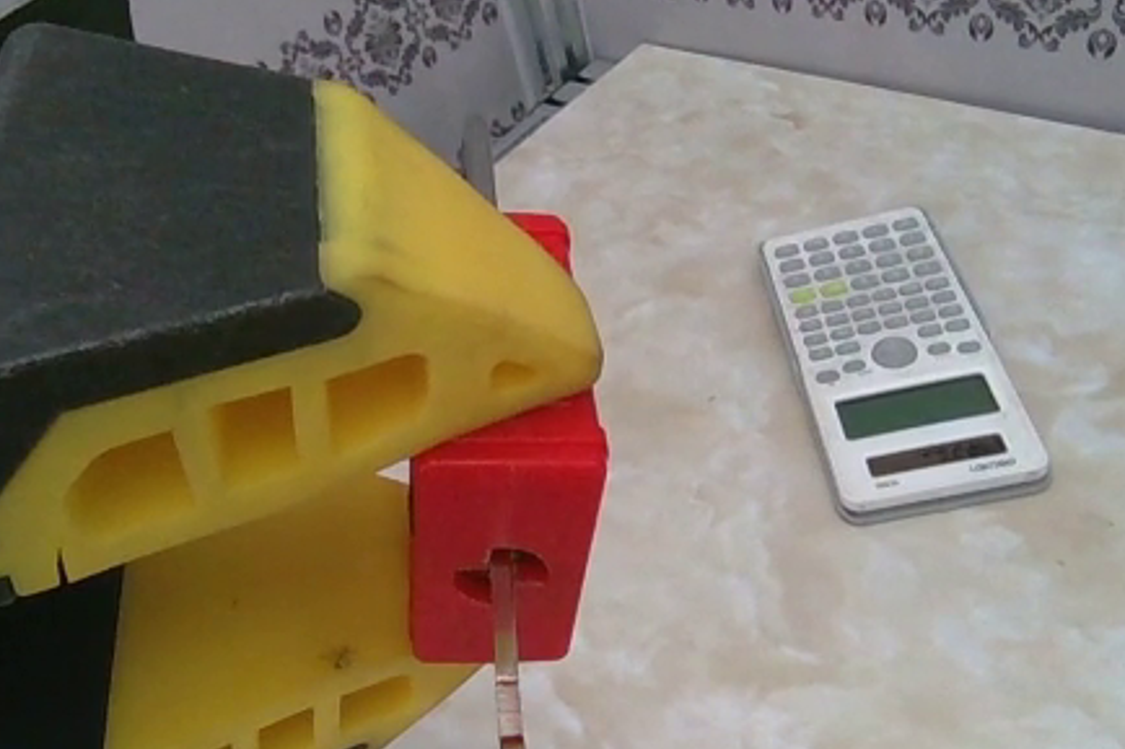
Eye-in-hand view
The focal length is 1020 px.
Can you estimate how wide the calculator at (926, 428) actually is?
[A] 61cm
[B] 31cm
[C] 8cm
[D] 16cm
[C]

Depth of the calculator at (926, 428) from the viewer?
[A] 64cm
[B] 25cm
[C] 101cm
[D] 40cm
[D]

